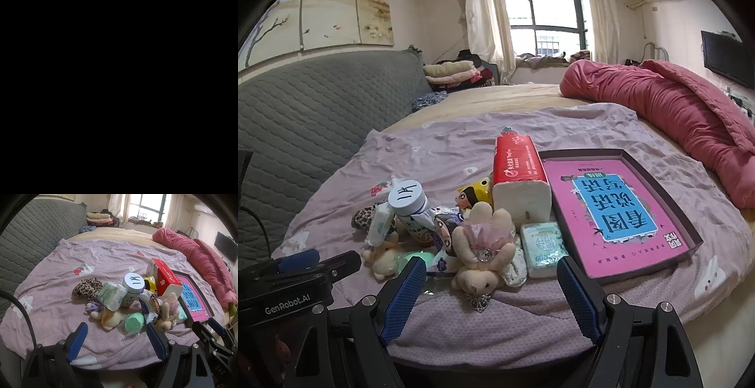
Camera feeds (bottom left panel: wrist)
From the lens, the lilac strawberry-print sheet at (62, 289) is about 10.5 inches away.
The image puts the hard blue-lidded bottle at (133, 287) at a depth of 7.4 inches.
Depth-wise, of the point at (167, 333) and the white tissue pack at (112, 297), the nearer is the white tissue pack at (112, 297).
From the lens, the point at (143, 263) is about 18.3 inches away.
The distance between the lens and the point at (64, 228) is 24.5 inches.
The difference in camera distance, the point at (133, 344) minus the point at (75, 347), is 4.9 inches.
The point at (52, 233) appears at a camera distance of 18.3 inches.
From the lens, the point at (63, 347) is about 2.5 inches away.
